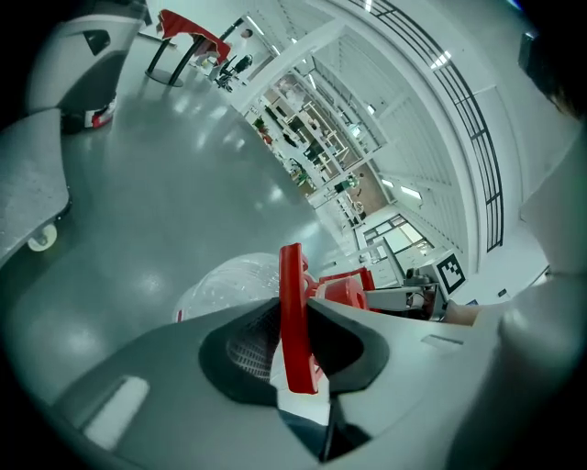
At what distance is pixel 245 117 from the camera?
2.132m

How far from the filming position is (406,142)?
99.11 inches

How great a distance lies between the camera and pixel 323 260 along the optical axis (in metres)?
1.714

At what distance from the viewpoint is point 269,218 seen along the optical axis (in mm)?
1226

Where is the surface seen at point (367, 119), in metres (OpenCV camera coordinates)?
(1.157, -1.759, 1.654)

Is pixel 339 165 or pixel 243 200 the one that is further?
pixel 339 165

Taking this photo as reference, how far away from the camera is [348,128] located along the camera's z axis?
1815 millimetres

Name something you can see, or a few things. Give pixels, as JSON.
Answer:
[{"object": "caster", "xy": [41, 241]}, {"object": "red table", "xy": [188, 32]}, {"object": "red bar", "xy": [292, 322]}]

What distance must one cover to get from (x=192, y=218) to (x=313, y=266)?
3.842 feet

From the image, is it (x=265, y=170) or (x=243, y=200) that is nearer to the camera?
(x=243, y=200)

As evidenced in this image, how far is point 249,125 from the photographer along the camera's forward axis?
196.0 cm

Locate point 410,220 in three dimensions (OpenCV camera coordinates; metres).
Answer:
(5.011, -0.494, 4.877)

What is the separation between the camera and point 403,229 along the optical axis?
5103 mm

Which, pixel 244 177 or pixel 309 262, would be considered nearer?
pixel 244 177

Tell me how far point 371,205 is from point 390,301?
25.704ft

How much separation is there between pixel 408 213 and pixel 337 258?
5.563 metres

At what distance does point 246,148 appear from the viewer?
4.968ft

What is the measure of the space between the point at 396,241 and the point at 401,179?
244.7cm
